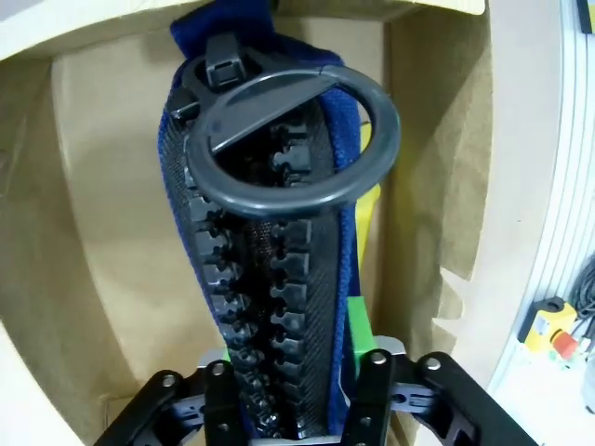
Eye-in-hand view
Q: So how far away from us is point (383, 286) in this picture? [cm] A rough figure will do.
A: about 20 centimetres
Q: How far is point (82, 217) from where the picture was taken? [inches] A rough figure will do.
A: about 6 inches
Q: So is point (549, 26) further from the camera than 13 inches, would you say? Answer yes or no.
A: no
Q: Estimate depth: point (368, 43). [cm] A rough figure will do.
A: about 15 centimetres
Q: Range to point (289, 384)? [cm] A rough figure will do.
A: about 8 centimetres
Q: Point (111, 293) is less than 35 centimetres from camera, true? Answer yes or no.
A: yes
